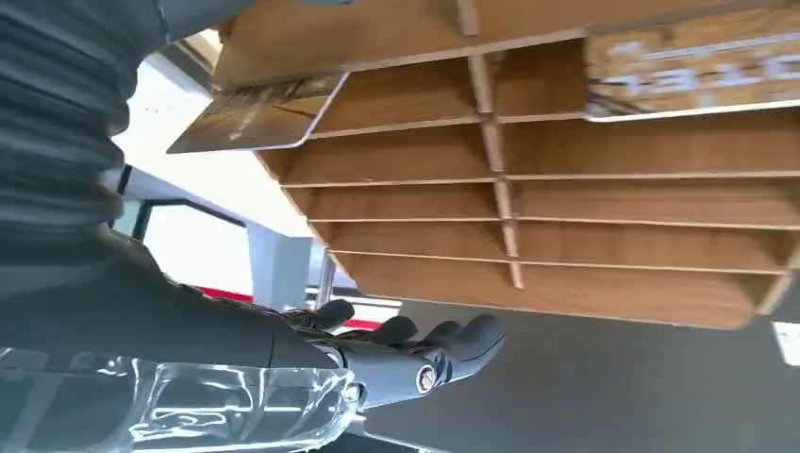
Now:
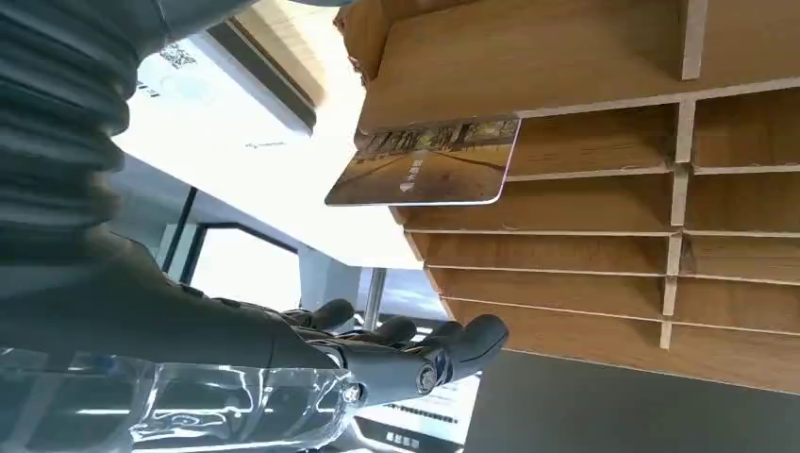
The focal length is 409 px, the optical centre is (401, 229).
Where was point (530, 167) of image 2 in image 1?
[372, 120]
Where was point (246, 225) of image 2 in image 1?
[193, 201]
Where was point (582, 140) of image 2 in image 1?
[413, 94]
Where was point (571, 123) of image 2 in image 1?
[406, 78]
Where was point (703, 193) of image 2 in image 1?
[518, 141]
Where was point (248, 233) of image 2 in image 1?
[197, 209]
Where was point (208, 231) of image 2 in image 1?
[154, 208]
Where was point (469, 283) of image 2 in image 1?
[351, 236]
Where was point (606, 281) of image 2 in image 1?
[466, 228]
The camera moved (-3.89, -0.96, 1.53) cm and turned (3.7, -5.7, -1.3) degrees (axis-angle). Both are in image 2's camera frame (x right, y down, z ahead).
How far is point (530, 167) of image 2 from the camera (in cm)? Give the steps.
Match in image 1: (372, 120)
Lens distortion: small
Without the rotation = (372, 120) rotated by (-3.7, 5.7, 1.3) degrees = (415, 148)
Parallax in x = 415 − 530 = -115 px
Pixels from centre = 415 − 401 = 14 px
Depth = (focal length × move right − pixels from centre × move ahead) ÷ parallax = (409 × (-3.89) − 14 × 1.53) ÷ (-115) = (-1591.01 − 21.42) ÷ (-115) = -1612.43 ÷ (-115) = 14.0 cm
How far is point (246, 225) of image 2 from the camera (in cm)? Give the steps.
Match in image 1: (193, 201)
Lens distortion: small
Without the rotation = (193, 201) rotated by (-3.7, 5.7, 1.3) degrees = (243, 224)
Parallax in x = 243 − 246 = -3 px, too small to triangulate
Depth by eye ≈ 352.8 cm
